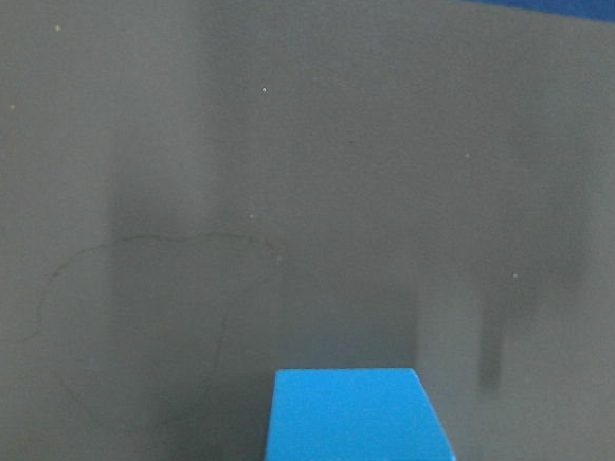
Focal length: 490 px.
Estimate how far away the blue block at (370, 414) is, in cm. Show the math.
Actual size ≈ 4.7 cm
Endpoints: (271, 414), (435, 414)
Size in the image = 435 - 271 = 164 px
Distance from the camera = focal length * actual size / size in the image = 490 * 4.7 / 164 = 14.0 cm
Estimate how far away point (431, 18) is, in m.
0.156
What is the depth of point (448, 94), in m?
0.160
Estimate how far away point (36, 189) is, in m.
0.159
